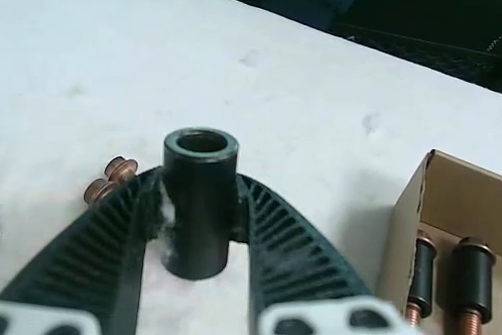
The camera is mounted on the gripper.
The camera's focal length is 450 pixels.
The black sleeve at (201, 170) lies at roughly 12.0 centimeters from the camera.
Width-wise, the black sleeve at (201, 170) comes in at 2.1 centimeters.
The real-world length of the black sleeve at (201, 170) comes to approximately 4.5 centimeters.
